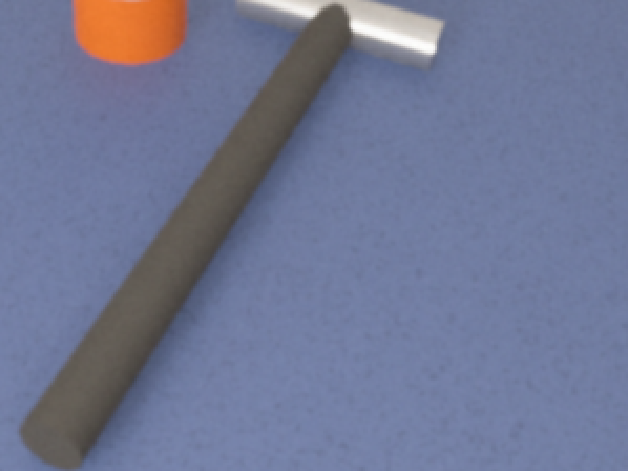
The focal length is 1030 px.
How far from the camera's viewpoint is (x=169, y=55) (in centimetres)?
53.5

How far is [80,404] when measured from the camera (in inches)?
13.81

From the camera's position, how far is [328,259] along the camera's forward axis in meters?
0.445

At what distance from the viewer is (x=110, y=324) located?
375 mm

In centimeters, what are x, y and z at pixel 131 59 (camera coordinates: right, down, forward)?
(-9.4, -9.1, 52.5)

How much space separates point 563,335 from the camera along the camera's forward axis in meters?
0.431

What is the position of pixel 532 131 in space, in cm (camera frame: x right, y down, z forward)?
(10.9, -5.2, 52.3)

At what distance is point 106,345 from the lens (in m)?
0.368

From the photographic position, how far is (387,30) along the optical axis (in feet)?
1.755

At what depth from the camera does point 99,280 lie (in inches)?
16.61

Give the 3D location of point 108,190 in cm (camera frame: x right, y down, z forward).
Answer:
(-9.3, -2.0, 45.9)

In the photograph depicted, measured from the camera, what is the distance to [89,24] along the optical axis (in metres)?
0.516
